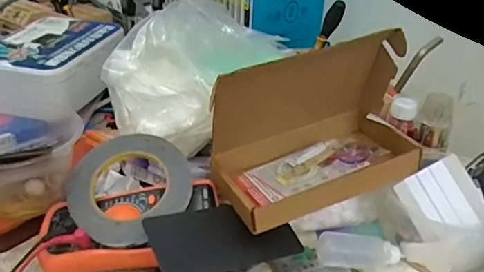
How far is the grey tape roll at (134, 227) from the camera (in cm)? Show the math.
Opposite edges: (66, 190), (192, 190)
True span: about 13.0 cm
Span in pixels = 192 - 66 = 126 px
Focal length: about 510 px
Distance from the camera = focal length * true span / span in pixels = 510 * 13.0 / 126 = 52.6 cm
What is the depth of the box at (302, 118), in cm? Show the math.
Opposite edges: (220, 194), (415, 141)
True span: about 20.9 cm
Span in pixels = sqrt((415 - 220)^2 + (194 - 141)^2) = 202 px
Distance from the camera = focal length * true span / span in pixels = 510 * 20.9 / 202 = 52.8 cm
